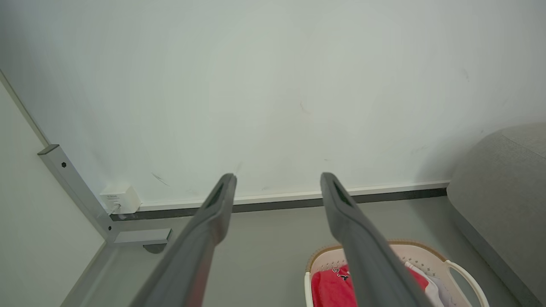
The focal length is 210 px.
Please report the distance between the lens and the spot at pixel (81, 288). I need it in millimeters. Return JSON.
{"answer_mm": 523}

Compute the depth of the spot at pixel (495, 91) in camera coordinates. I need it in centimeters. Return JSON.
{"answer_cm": 55.5}

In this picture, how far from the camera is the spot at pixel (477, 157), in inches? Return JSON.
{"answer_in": 20.2}

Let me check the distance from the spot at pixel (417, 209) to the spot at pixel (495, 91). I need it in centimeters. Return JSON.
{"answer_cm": 42.0}

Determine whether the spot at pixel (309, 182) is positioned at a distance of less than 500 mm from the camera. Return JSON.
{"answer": false}

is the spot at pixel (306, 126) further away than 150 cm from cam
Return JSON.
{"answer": false}

